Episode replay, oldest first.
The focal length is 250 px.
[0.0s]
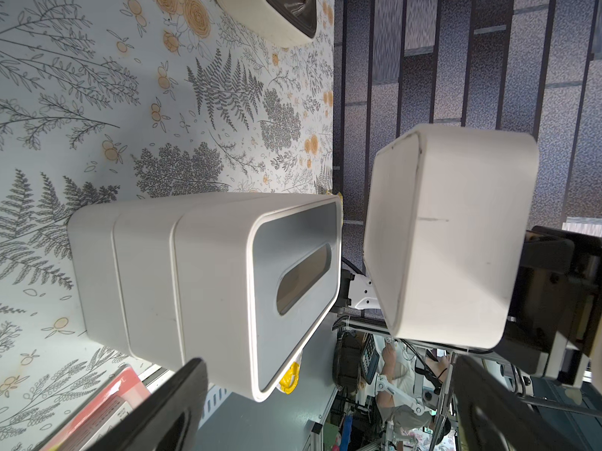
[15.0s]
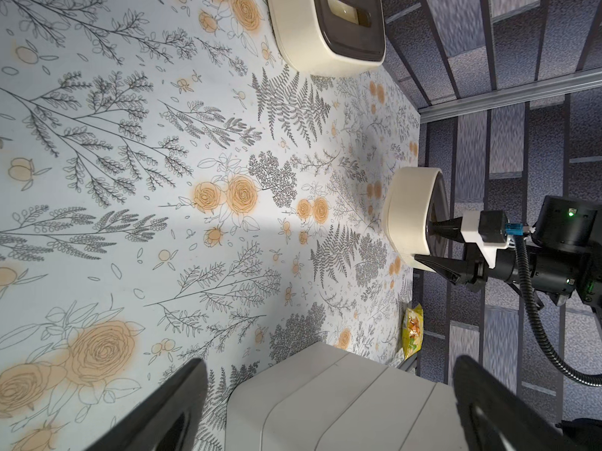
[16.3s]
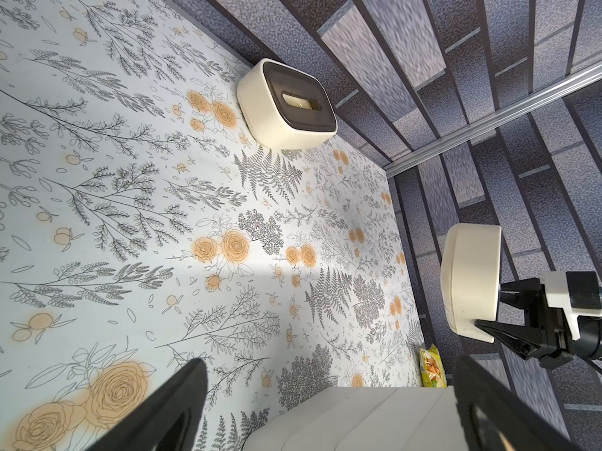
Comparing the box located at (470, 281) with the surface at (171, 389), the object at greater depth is the box located at (470, 281).
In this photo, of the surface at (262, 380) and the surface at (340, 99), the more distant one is the surface at (340, 99).
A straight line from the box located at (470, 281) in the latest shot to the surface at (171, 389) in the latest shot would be 36 centimeters long.
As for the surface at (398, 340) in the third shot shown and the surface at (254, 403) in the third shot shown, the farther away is the surface at (398, 340) in the third shot shown.
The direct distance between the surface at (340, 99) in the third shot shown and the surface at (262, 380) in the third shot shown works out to 59 centimeters.
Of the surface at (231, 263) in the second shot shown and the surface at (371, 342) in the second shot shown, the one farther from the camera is the surface at (371, 342) in the second shot shown.
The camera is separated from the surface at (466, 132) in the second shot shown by 75 centimeters.
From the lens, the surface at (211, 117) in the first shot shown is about 35 centimeters away.
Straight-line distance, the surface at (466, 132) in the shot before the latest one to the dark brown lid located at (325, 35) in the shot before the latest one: 68 centimeters.
